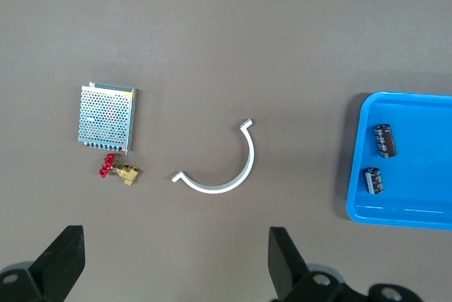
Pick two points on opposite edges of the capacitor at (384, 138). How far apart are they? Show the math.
True size ~ 6.6 cm
Edges: (381, 124), (389, 157)
Size in pixels = sqrt((389 - 381)**2 + (157 - 124)**2) = 34 px
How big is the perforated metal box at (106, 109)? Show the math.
True size ~ 12.4 cm
Edges: (103, 148), (109, 85)
Size in pixels = sqrt((109 - 103)**2 + (148 - 85)**2) = 63 px
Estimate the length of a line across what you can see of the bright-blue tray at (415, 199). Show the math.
True size ~ 26.5 cm
Edges: (398, 225), (407, 93)
Size in pixels = sqrt((407 - 398)**2 + (225 - 93)**2) = 132 px
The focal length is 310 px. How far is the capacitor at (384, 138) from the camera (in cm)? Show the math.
Depth = focal length * true size / size in pixels = 310 * 6.6 / 34 = 60.2 cm
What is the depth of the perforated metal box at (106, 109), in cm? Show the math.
Depth = focal length * true size / size in pixels = 310 * 12.4 / 63 = 61.0 cm
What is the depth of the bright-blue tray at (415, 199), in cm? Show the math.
Depth = focal length * true size / size in pixels = 310 * 26.5 / 132 = 62.2 cm
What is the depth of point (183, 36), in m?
0.611
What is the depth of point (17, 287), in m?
0.100
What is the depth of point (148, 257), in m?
0.691
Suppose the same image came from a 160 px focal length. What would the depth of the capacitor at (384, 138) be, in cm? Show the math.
Depth = focal length * true size / size in pixels = 160 * 6.6 / 34 = 31.1 cm
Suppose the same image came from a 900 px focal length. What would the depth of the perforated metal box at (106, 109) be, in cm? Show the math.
Depth = focal length * true size / size in pixels = 900 * 12.4 / 63 = 177.1 cm
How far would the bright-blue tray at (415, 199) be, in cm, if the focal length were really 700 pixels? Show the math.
Depth = focal length * true size / size in pixels = 700 * 26.5 / 132 = 140.5 cm
